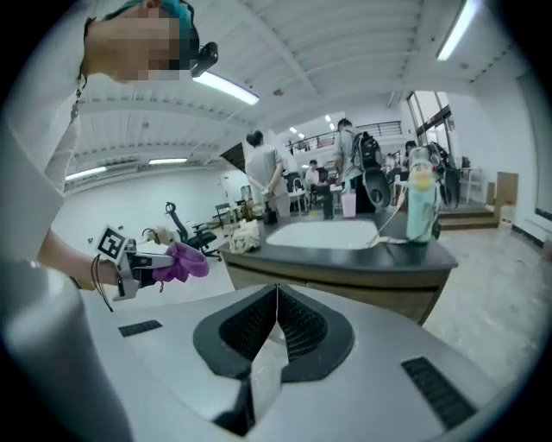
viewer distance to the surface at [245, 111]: 97.1 in.
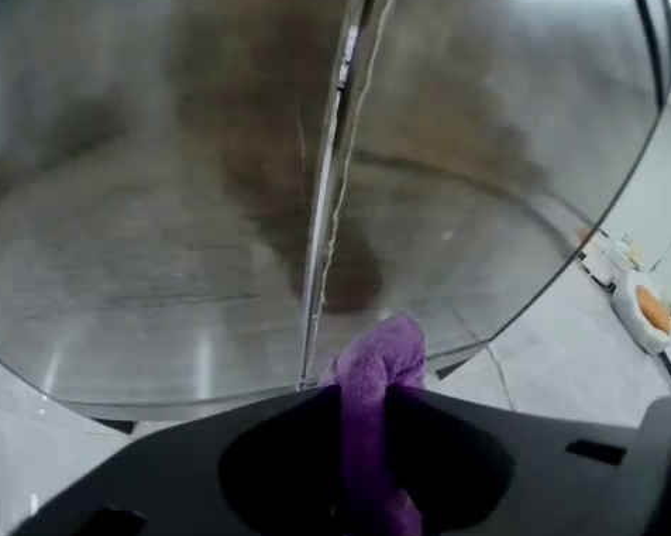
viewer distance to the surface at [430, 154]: 3.6 in.
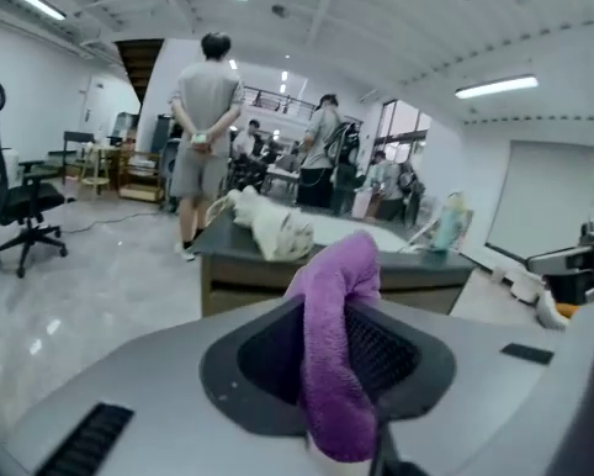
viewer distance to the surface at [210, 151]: 45.3 in.
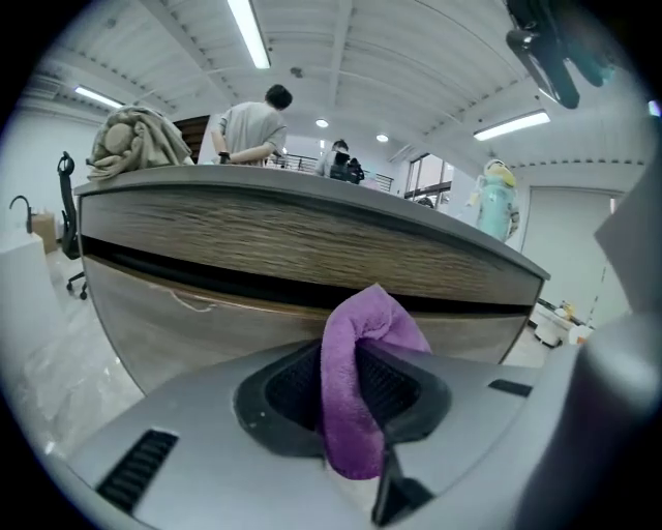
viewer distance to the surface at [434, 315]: 5.1 in.
